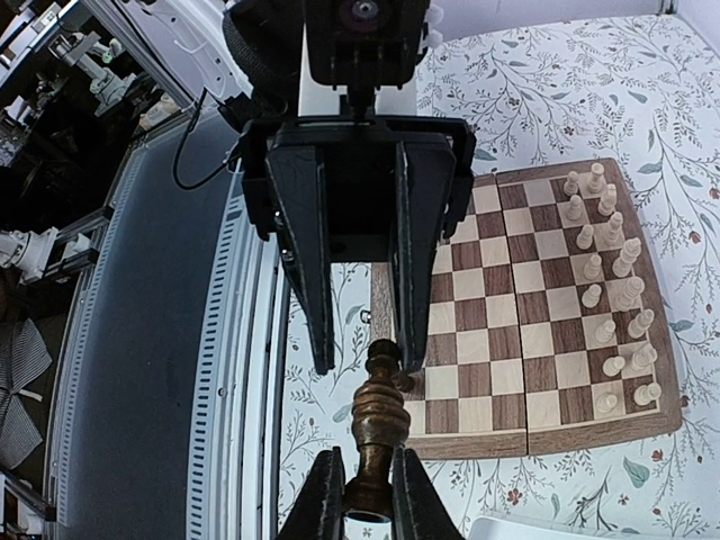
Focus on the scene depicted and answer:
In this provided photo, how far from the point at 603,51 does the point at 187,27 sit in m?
0.580

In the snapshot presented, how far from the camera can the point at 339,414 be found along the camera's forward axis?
37.2 cm

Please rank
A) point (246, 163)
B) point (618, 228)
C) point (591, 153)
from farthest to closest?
1. point (591, 153)
2. point (618, 228)
3. point (246, 163)

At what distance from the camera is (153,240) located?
2.054 ft

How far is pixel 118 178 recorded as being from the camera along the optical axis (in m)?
0.816

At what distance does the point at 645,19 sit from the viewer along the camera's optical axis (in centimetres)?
44.4

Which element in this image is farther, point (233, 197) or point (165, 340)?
point (233, 197)

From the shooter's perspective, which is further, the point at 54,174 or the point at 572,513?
the point at 54,174

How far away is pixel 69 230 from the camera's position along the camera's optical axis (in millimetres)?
808

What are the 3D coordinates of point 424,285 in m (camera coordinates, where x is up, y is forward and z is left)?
(-0.006, 0.120, -0.020)

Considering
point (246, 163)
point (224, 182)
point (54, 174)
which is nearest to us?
point (246, 163)

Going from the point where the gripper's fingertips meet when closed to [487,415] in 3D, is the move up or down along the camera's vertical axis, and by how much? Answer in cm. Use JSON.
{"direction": "down", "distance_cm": 7.4}

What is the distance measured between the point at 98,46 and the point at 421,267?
55.42 inches

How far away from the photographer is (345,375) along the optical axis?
1.276ft

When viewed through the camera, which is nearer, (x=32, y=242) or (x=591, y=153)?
(x=591, y=153)

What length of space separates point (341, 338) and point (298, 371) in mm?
62

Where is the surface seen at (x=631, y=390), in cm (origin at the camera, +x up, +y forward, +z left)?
(-10.4, 25.7, -22.8)

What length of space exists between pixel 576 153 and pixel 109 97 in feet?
4.665

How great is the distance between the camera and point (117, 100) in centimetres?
106.3

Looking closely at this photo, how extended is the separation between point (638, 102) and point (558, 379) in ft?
1.278

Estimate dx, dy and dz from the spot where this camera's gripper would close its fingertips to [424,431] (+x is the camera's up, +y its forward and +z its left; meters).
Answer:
(-0.091, 0.219, -0.053)

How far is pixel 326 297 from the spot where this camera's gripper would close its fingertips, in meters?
0.051

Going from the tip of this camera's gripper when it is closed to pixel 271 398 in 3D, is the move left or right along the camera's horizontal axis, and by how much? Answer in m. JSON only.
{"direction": "left", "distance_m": 0.103}

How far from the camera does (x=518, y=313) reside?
32.6cm

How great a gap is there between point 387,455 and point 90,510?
663mm

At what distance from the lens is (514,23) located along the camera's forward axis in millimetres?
557

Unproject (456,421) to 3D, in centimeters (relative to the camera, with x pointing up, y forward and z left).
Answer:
(-13.3, 30.6, -8.1)
